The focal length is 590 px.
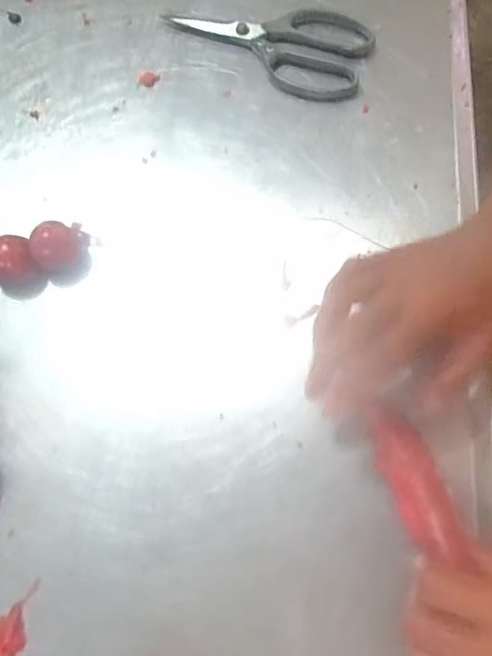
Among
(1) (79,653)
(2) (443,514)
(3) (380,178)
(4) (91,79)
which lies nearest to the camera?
(2) (443,514)

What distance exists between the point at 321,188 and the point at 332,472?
22.7 centimetres

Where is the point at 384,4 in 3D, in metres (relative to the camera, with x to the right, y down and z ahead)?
(0.138, -0.327, 0.537)

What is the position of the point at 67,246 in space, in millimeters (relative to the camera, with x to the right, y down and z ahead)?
(-132, -66, 471)

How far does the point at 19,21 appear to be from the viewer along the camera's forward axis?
56.7cm

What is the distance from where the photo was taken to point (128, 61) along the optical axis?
0.545 meters

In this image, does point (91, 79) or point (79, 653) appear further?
point (91, 79)

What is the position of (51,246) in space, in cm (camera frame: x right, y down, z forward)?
(-14.2, -6.5, 46.5)

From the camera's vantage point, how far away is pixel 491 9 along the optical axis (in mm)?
1497

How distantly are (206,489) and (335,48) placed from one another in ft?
1.309

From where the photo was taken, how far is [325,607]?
40.5 cm

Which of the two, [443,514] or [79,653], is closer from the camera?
[443,514]

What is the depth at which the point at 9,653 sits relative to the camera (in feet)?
1.381

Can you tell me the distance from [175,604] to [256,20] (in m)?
0.490

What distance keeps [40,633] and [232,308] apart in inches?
9.09

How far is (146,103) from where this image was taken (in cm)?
53.5

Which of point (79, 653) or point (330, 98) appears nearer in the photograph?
point (79, 653)

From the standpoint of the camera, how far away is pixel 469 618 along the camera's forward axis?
0.326m

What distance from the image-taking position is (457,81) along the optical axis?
0.498 metres

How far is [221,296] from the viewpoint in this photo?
1.587 feet

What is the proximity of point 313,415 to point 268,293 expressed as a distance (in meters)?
0.102

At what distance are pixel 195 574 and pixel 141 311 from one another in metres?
0.188

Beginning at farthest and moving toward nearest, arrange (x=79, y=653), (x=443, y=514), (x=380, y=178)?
(x=380, y=178)
(x=79, y=653)
(x=443, y=514)
